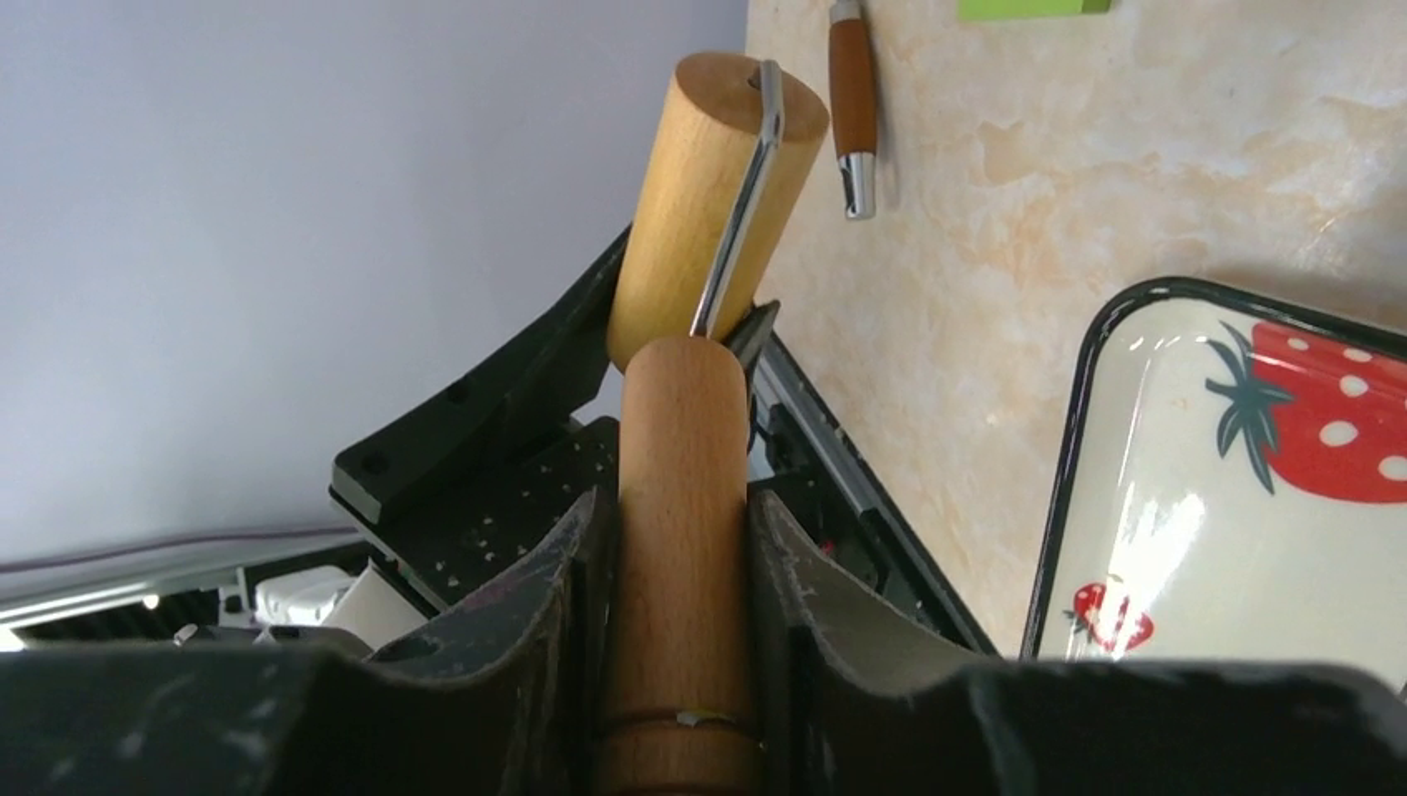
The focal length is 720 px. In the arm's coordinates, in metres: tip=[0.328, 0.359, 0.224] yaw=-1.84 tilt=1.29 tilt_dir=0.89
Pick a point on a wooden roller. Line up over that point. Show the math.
Wooden roller: at (710, 116)
Where the gripper would land: (1355, 382)
Gap right in the image ~ -0.042 m
Gap up in the image ~ 0.070 m
Image right, in the arm's axes = (cos(yaw), sin(yaw)) = (cos(-1.84), sin(-1.84)) = (-0.266, -0.964)
Image up, in the arm's axes = (-sin(yaw), cos(yaw)) = (0.964, -0.266)
Move = gap right * image right + gap up * image up = -0.042 * (-0.266, -0.964) + 0.070 * (0.964, -0.266) = (0.079, 0.022) m
Target = tip + move = (0.328, 0.359) + (0.079, 0.022) = (0.407, 0.381) m
Length of the move = sqrt(0.079**2 + 0.022**2) = 0.082 m
Lined up before moving (within 0.02 m)? 0.082 >= 0.02, so no
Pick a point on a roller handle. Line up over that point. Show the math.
Roller handle: at (676, 728)
Where the gripper would land: (1355, 382)
Gap right in the image ~ 0.053 m, after correcting for the viewing angle (in raw pixels, the point is left of the landing spot)
Gap up in the image ~ 0.002 m
Image right, in the arm's axes = (cos(yaw), sin(yaw)) = (cos(-1.84), sin(-1.84)) = (-0.266, -0.964)
Image up, in the arm's axes = (-sin(yaw), cos(yaw)) = (0.964, -0.266)
Move = gap right * image right + gap up * image up = 0.053 * (-0.266, -0.964) + 0.002 * (0.964, -0.266) = (-0.012, -0.052) m
Target = tip + move = (0.328, 0.359) + (-0.012, -0.052) = (0.316, 0.307) m
Length of the move = sqrt((-0.012)**2 + (-0.052)**2) = 0.053 m
Lined up before moving (within 0.02 m)? 0.053 >= 0.02, so no
